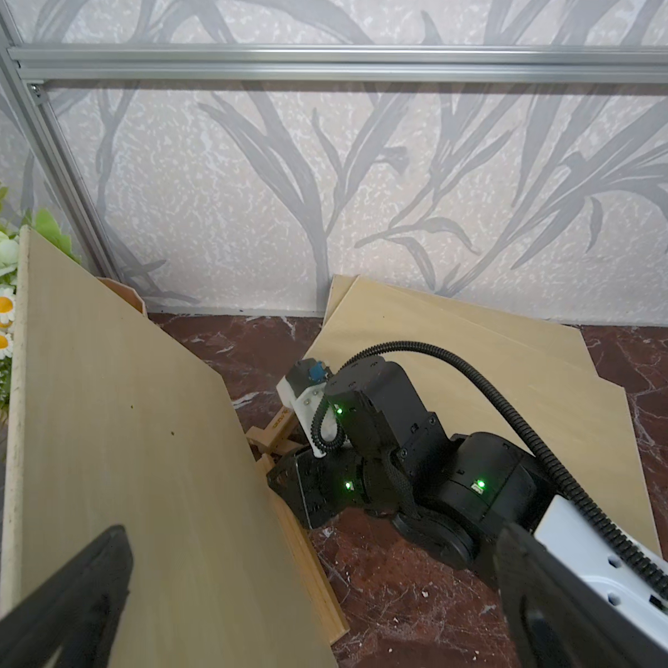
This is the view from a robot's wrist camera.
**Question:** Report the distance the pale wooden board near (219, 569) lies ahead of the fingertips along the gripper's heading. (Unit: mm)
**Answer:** About 91 millimeters

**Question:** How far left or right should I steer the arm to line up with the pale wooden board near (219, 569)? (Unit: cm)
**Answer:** Left 6.1 centimeters

